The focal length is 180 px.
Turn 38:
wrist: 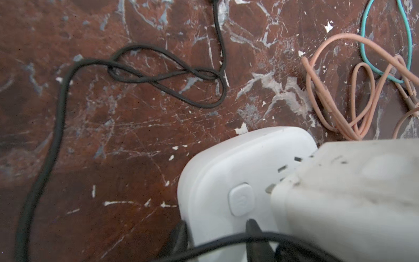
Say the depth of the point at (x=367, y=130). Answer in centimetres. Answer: The camera is 18.0 centimeters from the point at (x=367, y=130).
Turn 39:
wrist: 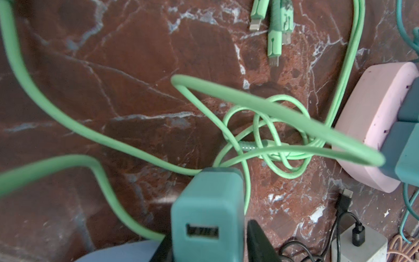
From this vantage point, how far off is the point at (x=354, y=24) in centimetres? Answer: 14.6 centimeters.
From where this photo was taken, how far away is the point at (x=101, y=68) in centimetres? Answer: Around 8.8 centimeters.
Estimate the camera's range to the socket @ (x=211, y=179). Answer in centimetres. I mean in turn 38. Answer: About 9.0 centimeters from the camera.
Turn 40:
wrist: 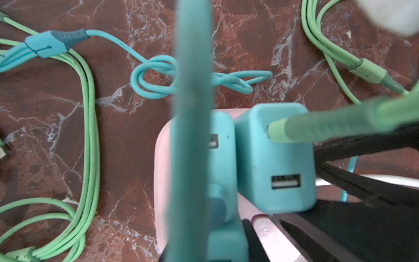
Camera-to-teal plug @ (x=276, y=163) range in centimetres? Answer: Approximately 6.8 centimeters.
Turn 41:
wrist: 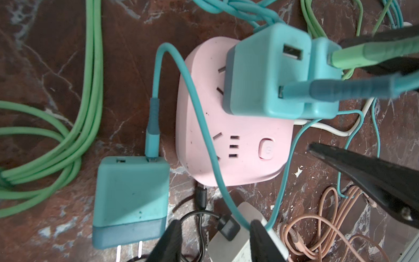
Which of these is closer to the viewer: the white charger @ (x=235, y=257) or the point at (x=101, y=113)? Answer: The point at (x=101, y=113) is nearer the lens.
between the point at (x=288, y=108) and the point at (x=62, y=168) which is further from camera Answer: the point at (x=62, y=168)
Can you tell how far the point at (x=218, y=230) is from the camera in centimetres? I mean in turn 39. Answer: Its depth is about 6.7 centimeters.
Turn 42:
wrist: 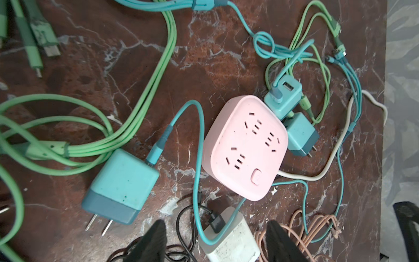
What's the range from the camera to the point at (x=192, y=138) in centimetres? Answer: Roughly 19.8 centimeters.
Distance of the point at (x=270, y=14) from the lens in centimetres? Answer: Its depth is about 24.1 centimeters.
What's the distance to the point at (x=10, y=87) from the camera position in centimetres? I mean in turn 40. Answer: 14.9 centimeters from the camera.
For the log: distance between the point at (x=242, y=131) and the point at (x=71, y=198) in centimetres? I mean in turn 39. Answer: Around 10.1 centimeters.
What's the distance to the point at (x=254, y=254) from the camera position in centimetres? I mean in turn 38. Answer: Its depth is about 7.1 centimeters.
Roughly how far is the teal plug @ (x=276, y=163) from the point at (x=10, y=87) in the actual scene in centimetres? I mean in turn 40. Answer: Straight line: 20.6 centimeters.
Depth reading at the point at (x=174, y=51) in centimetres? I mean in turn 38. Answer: 11.4 centimeters from the camera.
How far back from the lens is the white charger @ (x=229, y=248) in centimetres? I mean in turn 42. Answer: About 19.2 centimeters from the camera.
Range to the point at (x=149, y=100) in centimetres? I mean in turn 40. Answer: About 14.7 centimeters from the camera.
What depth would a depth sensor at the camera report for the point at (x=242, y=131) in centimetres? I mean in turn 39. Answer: It's 12.0 centimeters away.
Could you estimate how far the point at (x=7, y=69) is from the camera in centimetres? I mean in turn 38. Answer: 8.5 centimeters from the camera.
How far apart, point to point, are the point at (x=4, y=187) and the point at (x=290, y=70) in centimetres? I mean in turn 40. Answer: My estimate is 24.3 centimeters.
